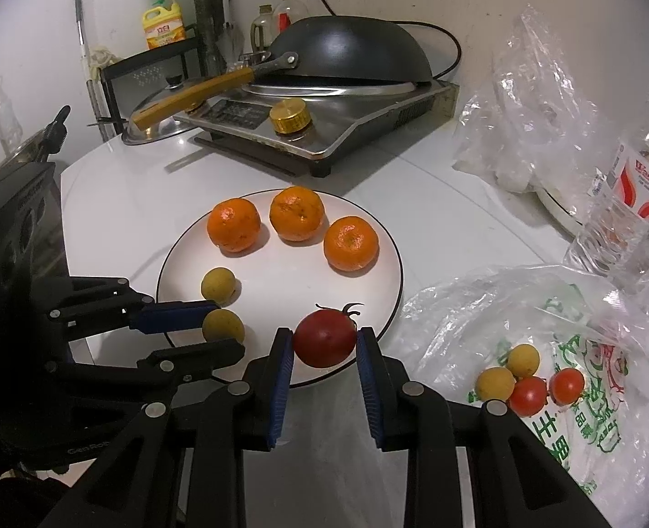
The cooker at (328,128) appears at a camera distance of 24.9 centimetres.
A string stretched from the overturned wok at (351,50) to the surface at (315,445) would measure 44.4 centimetres.
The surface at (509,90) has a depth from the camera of 20.8 centimetres.
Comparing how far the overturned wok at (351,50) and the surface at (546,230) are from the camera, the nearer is the surface at (546,230).
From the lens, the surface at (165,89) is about 49.6 centimetres away.
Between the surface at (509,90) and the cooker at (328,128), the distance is 20.8 centimetres.
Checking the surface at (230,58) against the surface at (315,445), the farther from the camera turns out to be the surface at (230,58).
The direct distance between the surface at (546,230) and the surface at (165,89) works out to 79.1 centimetres.
